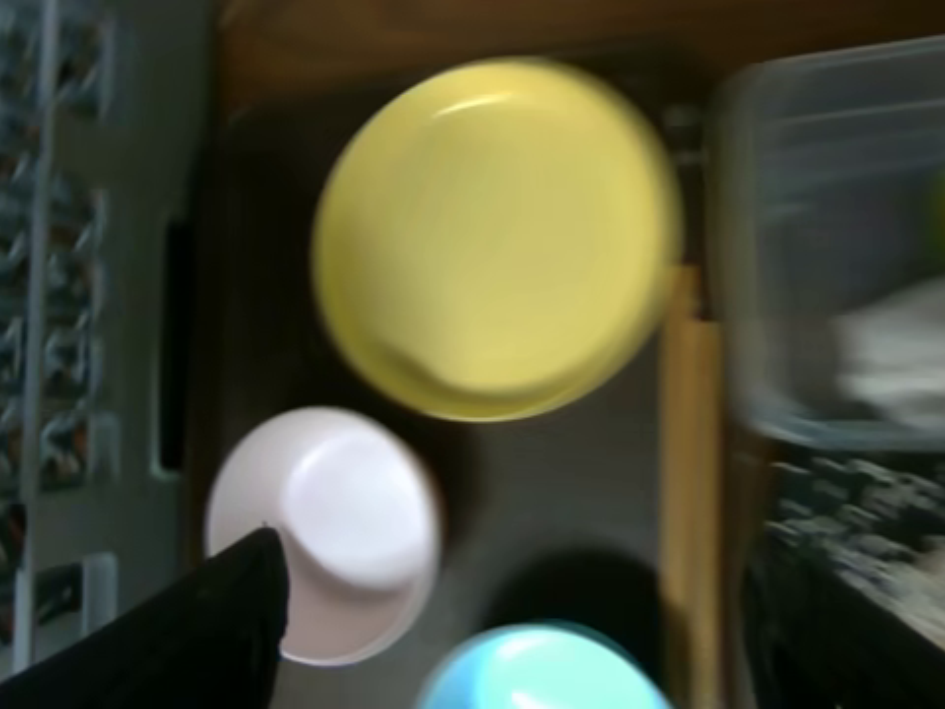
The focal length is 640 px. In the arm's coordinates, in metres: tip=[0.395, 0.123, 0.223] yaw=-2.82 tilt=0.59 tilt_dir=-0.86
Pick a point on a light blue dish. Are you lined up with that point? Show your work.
Light blue dish: pixel (526, 666)
Spot straight below the gripper: (621, 474)
Offset right in the image ≈ -0.046 m
Offset up in the image ≈ -0.094 m
Image right, in the arm's axes = (cos(yaw), sin(yaw)) = (cos(-2.82), sin(-2.82)) = (-0.949, -0.316)
Image up, in the arm's axes = (-sin(yaw), cos(yaw)) = (0.316, -0.949)
Move = offset right × image right + offset up × image up = -0.046 × (-0.949, -0.316) + (-0.094) × (0.316, -0.949) = (0.014, 0.104) m
Goal = tip + move = (0.395, 0.123) + (0.014, 0.104) = (0.409, 0.227) m
Length of the move = √(0.014² + 0.104²) = 0.105 m
Lined up (within 0.02 m)? 0.105 ≥ 0.02, so no
